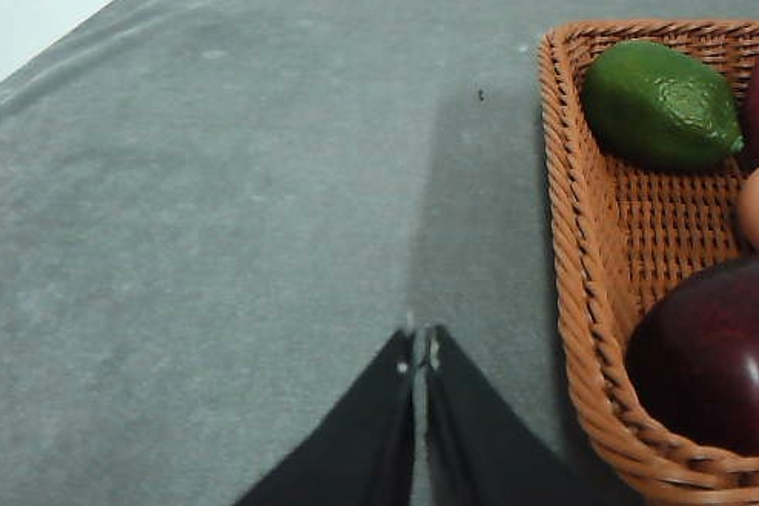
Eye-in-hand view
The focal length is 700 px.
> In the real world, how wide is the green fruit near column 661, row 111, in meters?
0.057 m
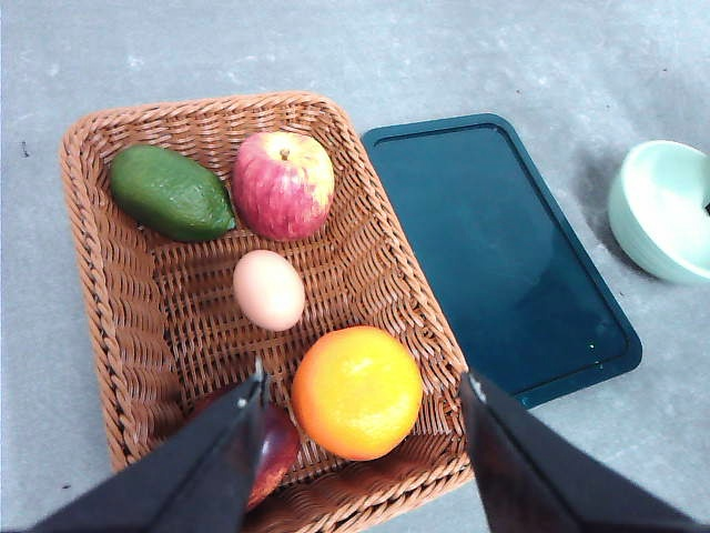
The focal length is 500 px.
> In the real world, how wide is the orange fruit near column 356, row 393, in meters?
0.075 m
